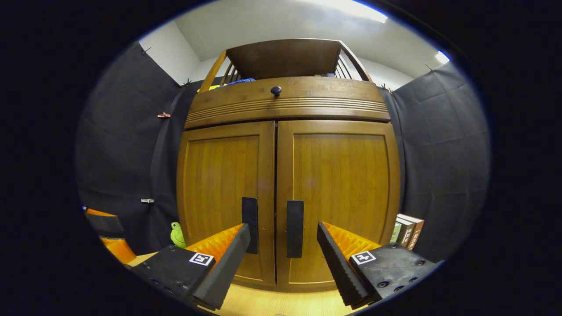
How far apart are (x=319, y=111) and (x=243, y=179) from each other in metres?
0.236

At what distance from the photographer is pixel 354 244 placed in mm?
85

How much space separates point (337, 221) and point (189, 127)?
456 mm

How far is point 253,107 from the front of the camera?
1.013 ft

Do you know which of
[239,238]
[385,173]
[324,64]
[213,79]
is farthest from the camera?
[324,64]

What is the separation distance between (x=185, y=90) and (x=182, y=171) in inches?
40.80

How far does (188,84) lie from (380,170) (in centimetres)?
143.2

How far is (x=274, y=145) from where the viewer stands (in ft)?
0.955

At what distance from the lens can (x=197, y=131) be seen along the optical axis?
0.315m

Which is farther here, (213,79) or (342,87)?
(213,79)

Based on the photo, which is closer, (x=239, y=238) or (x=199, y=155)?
(x=239, y=238)

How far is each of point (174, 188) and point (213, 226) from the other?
2.237ft

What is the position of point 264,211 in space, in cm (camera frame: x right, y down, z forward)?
(-3.6, 11.6, 27.0)

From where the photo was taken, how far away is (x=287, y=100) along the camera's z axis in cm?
30.2

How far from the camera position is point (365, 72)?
1.002ft

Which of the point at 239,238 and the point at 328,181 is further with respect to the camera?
the point at 328,181

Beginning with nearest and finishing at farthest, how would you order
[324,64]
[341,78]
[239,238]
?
1. [239,238]
2. [341,78]
3. [324,64]

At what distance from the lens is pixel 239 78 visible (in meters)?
0.691

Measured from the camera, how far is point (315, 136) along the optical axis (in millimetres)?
277

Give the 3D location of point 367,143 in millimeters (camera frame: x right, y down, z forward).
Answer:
(183, -43, 258)

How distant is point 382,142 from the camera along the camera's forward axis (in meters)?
0.253

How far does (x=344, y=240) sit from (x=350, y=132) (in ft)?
0.797

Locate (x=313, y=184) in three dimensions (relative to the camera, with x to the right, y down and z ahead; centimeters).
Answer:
(6.2, 5.2, 26.4)
